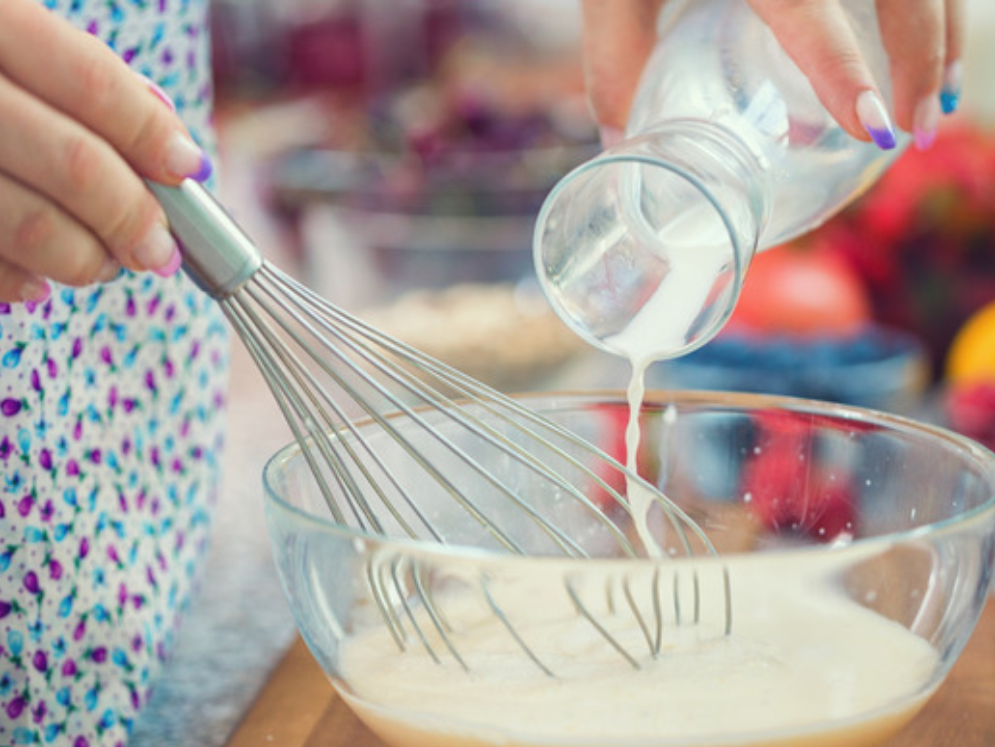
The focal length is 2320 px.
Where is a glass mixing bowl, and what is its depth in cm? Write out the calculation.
Location: (664, 630)
Endpoints: (328, 676), (994, 554)
Size in the image = √((994 − 328)² + (676 − 554)²) = 677 px
Physical size ≈ 19.9 cm
Distance from the camera = focal length × physical size ÷ size in the image = 2320 × 19.9 ÷ 677 = 68.2 cm
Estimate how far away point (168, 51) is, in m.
0.815
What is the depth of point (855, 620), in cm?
68.4
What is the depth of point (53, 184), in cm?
62.7
